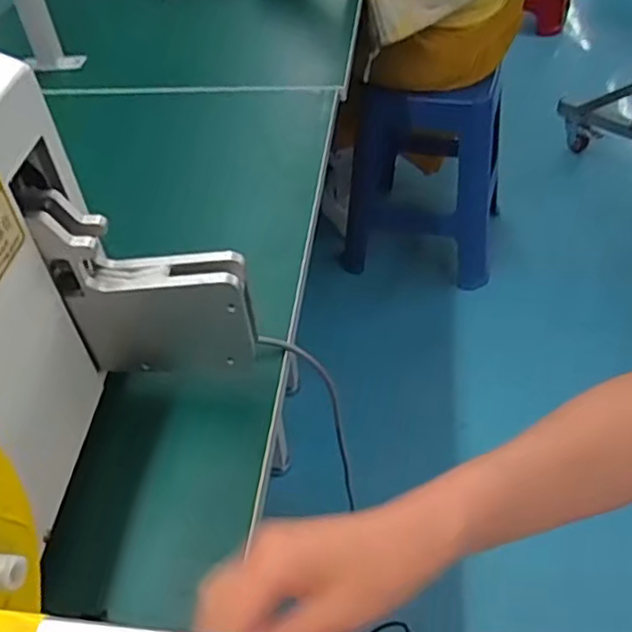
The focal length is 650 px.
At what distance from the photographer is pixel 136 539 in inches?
24.75

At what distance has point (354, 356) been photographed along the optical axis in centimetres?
147.7

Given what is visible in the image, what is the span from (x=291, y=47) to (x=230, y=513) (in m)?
0.800

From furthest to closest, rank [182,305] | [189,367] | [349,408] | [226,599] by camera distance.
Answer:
1. [349,408]
2. [189,367]
3. [182,305]
4. [226,599]

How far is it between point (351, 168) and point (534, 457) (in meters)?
1.319

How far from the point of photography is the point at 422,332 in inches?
59.92

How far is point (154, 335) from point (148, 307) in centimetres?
2.9

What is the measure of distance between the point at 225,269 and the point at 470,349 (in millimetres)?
1234

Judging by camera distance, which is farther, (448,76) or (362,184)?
(362,184)

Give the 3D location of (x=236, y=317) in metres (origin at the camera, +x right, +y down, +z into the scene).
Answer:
(-0.054, 0.001, 0.438)

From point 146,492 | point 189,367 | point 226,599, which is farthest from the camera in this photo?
point 146,492

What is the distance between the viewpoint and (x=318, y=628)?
0.925 ft

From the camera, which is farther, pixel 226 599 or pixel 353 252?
pixel 353 252

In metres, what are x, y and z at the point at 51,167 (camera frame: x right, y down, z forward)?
(-0.171, -0.096, 0.422)

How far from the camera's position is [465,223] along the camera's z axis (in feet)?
4.864

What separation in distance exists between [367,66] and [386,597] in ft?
3.772

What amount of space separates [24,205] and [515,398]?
142.1cm

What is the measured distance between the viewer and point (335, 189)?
1.629m

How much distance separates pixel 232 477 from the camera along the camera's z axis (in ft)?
2.073

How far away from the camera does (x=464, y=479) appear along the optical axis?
328mm

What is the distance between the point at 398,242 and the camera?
1551mm

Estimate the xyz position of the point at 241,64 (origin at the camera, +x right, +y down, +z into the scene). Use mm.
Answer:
(-129, -433, 1128)

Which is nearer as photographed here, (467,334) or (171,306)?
(171,306)
